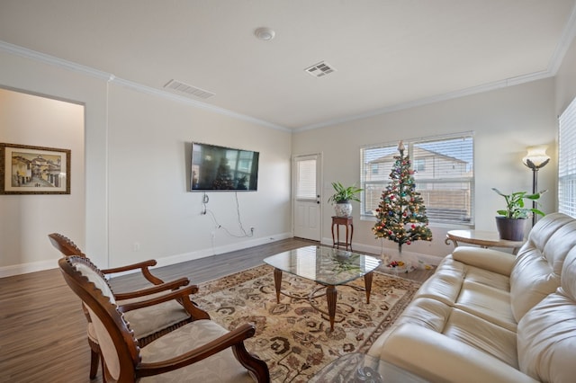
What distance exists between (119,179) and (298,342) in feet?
10.6

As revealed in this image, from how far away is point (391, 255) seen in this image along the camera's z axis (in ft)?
12.9

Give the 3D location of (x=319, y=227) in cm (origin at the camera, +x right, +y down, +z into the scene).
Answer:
(72, 85, 548)

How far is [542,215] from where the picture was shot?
278cm

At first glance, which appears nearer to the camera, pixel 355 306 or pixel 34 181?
pixel 355 306

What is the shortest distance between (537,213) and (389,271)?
1859mm

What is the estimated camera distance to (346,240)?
16.0ft

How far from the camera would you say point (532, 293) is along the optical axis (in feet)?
4.50

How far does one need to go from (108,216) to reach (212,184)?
161 centimetres

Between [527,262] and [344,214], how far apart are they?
2926 mm

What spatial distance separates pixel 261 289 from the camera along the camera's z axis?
286cm

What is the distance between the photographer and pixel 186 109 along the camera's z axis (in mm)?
4066

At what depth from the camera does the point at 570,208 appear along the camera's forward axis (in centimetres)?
233

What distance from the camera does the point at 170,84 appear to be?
11.4 feet

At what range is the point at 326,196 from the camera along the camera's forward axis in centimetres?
537

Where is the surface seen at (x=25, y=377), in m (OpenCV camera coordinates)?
(-1.73, 1.23, 1.56)

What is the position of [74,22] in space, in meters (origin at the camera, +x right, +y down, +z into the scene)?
(-1.97, -1.55, 2.17)

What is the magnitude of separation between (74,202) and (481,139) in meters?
6.58

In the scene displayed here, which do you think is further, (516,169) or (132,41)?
(516,169)

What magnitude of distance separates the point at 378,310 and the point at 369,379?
1.59m

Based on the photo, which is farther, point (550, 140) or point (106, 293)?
point (550, 140)

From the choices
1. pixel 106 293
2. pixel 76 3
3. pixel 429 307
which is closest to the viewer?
pixel 106 293

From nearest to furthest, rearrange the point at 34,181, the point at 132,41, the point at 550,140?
the point at 132,41 < the point at 550,140 < the point at 34,181
